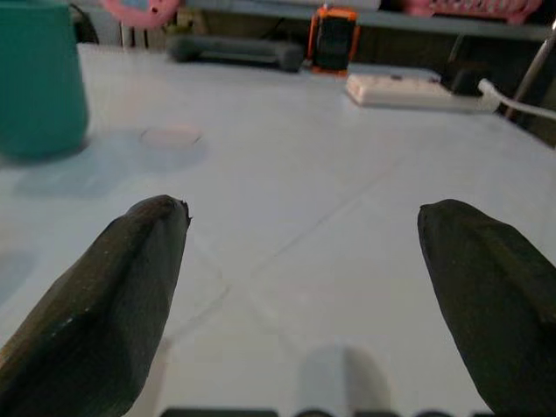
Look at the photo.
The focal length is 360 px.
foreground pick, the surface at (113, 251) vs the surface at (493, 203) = surface at (113, 251)
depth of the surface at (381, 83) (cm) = 43.9
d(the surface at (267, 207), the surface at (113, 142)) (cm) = 14.9
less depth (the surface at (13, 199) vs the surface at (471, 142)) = surface at (13, 199)
